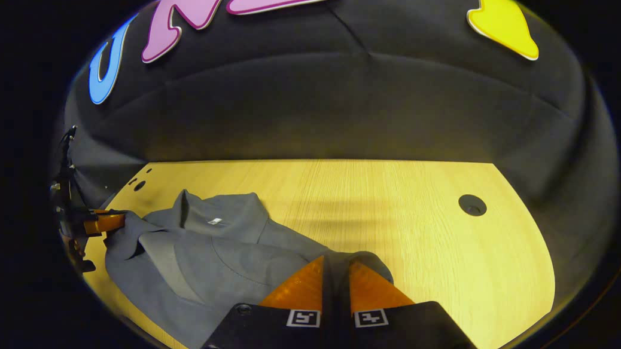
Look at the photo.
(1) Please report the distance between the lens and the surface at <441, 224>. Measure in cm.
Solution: The surface at <441, 224> sits about 21.7 cm away.
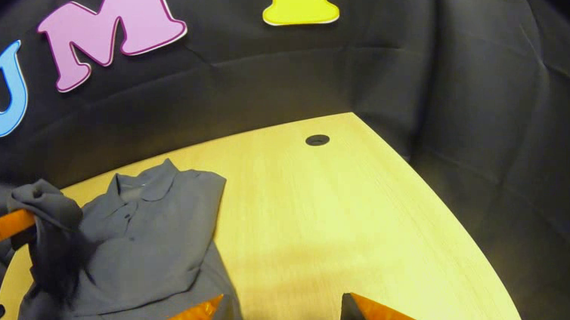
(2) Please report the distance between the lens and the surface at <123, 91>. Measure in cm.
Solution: The surface at <123, 91> sits about 45.5 cm away.
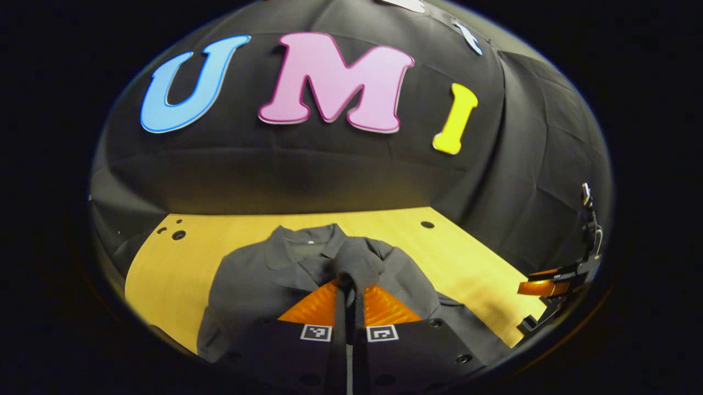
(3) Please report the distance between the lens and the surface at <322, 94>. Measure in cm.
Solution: The surface at <322, 94> sits about 32.5 cm away.
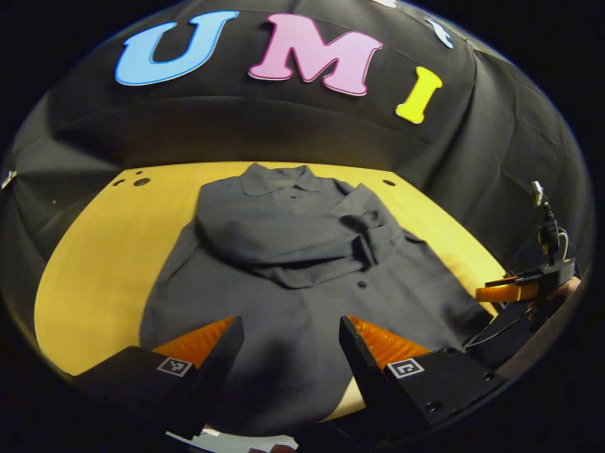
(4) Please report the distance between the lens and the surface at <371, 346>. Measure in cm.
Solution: The surface at <371, 346> sits about 8.8 cm away.
